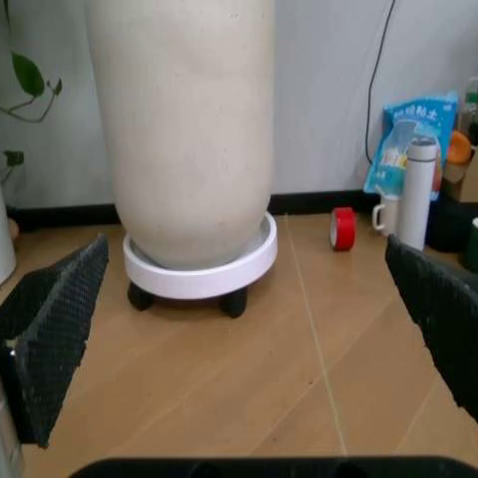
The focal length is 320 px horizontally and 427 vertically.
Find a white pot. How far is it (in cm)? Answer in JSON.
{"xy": [185, 129], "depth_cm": 57.6}
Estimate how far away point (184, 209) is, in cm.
61.9
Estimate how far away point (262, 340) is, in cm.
66.0
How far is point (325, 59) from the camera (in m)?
1.01
